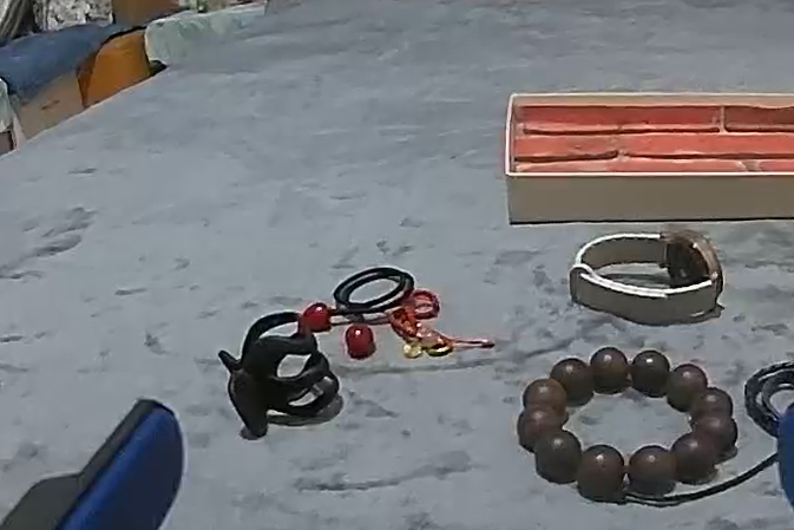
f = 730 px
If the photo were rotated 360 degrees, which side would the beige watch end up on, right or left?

Right.

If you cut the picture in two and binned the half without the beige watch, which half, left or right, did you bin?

Left.

